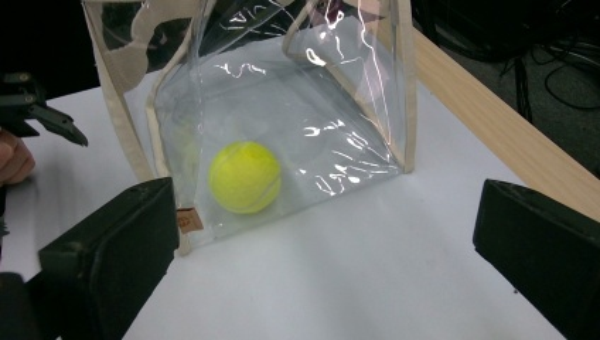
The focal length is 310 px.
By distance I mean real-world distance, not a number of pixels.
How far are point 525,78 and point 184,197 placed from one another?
1.573 meters

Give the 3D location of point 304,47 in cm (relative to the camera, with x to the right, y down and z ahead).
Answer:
(0.8, -16.4, 40.9)

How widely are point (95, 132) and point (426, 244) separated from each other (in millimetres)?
389

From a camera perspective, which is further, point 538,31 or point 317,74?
point 538,31

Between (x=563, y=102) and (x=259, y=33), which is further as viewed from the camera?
(x=563, y=102)

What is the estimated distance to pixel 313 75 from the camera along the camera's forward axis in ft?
1.374

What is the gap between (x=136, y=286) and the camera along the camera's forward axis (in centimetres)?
6.7

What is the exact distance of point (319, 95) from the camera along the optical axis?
0.398m

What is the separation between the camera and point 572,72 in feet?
4.453

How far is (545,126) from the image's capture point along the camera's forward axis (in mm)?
1191

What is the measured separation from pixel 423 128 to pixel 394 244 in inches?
6.08

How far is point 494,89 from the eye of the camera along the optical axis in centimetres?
131.8

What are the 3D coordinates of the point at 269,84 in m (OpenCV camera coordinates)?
(-0.039, -0.115, 0.410)

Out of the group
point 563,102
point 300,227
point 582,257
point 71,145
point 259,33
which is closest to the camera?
point 582,257

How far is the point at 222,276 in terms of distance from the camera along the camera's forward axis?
270 millimetres

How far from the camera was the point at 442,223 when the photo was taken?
0.966 ft

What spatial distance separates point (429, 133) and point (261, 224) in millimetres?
220

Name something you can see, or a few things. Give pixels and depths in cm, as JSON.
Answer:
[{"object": "ball", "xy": [244, 176], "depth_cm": 25.8}, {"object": "bag", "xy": [283, 106], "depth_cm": 38.7}]
